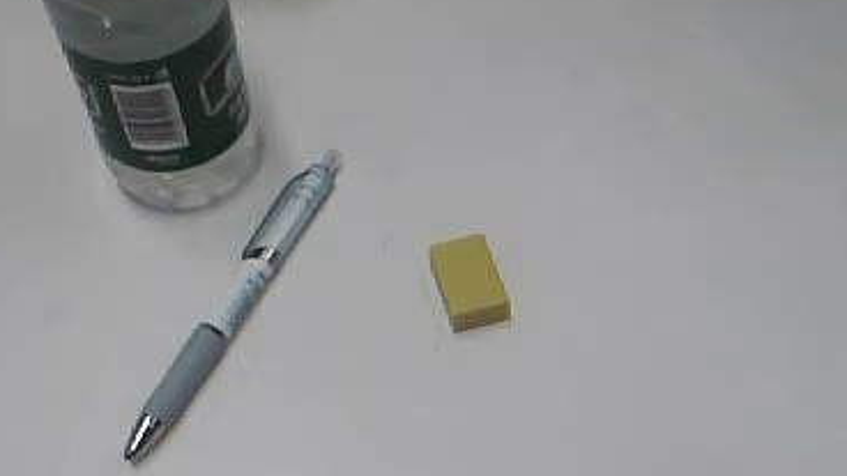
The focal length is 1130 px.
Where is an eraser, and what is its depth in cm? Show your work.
Location: (475, 300)
Edge pixels: (457, 240), (484, 326)
Size in pixels = √((484 − 457)² + (326 − 240)²) = 90 px
True size ≈ 3.4 cm
Depth = focal length × true size / size in pixels = 1130 × 3.4 / 90 = 42.7 cm
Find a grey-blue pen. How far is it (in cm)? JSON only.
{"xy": [307, 192], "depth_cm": 43.0}
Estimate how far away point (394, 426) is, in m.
0.39
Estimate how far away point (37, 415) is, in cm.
39.1
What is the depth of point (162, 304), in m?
0.41
